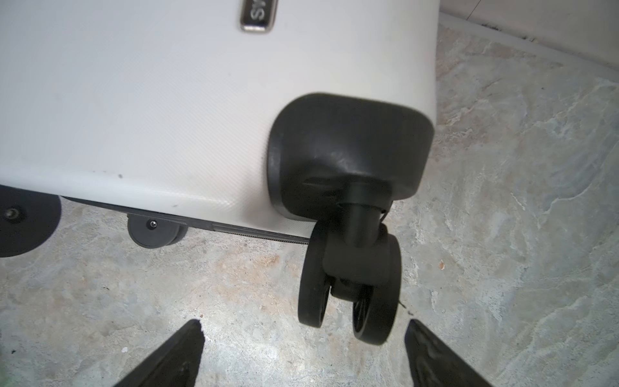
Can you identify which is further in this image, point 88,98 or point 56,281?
point 56,281

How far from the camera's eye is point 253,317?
296 mm

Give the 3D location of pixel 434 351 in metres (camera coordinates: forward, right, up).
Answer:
(0.072, 0.045, -0.044)

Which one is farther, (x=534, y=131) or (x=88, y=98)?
(x=534, y=131)

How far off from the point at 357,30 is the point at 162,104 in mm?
95

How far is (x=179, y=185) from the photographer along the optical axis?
0.098 meters

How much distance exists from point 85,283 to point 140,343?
118 mm

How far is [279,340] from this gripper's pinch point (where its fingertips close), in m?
0.229

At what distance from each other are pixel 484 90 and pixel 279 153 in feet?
1.195

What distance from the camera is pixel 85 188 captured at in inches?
4.19

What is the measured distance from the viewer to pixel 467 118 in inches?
11.76

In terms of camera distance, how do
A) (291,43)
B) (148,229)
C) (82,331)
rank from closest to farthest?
(291,43), (148,229), (82,331)

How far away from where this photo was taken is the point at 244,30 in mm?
102

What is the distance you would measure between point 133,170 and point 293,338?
0.883 ft

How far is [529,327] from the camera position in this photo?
271mm

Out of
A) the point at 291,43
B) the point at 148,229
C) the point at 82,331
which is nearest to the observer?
the point at 291,43

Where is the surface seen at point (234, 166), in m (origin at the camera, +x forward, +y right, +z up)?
(0.096, -0.028, 0.017)

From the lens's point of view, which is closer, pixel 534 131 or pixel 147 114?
pixel 147 114

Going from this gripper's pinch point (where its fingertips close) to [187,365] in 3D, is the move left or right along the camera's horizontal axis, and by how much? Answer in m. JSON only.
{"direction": "left", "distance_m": 0.040}

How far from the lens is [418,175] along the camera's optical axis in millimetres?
84

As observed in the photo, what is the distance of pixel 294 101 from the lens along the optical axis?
91 mm

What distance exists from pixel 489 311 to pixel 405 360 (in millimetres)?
122

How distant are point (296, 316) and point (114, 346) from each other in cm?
26.4

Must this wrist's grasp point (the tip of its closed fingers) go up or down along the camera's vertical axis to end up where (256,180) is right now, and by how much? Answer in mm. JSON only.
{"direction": "up", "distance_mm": 62}

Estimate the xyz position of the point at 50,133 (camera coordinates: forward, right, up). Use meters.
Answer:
(0.109, -0.124, 0.035)

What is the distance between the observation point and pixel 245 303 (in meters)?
0.298

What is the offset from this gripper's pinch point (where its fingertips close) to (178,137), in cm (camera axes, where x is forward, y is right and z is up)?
(0.6, -5.4, 8.1)
